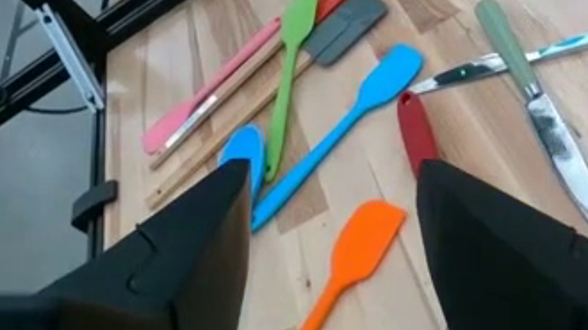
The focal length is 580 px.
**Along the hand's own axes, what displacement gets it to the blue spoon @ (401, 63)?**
Right: 0.091 m, down: 0.103 m, forward: 0.374 m

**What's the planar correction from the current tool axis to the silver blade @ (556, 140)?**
Right: 0.173 m, down: 0.115 m

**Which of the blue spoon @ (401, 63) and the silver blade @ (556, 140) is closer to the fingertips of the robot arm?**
The silver blade

